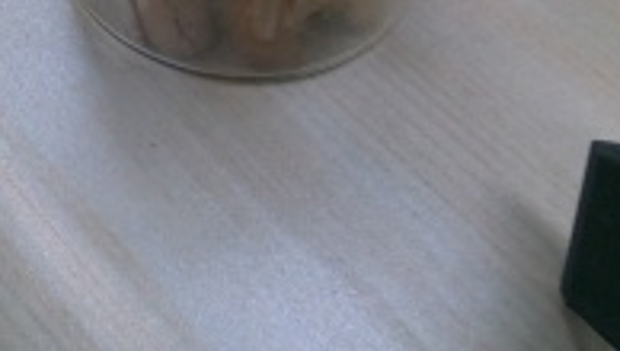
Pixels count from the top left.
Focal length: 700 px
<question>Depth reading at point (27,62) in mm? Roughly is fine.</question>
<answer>104</answer>
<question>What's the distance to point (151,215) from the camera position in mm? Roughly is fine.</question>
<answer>99</answer>
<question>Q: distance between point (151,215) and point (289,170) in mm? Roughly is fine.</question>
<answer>22</answer>
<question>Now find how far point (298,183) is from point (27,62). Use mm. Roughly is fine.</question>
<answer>47</answer>
